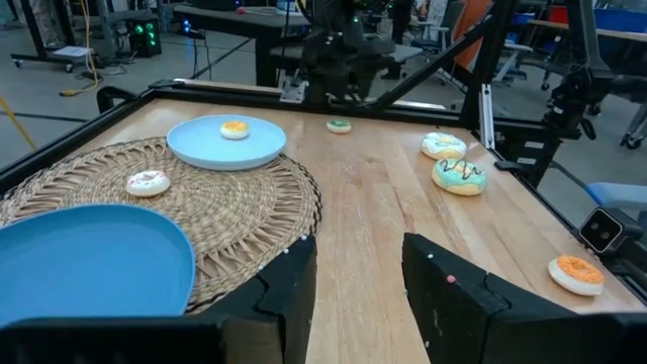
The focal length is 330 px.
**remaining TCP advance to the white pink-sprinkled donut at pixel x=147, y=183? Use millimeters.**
276 millimeters

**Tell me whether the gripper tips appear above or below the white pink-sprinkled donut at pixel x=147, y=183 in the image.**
below

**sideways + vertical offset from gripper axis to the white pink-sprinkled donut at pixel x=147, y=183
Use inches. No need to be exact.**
9 inches to the left; 3 inches down

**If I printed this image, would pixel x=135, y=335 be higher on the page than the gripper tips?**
no

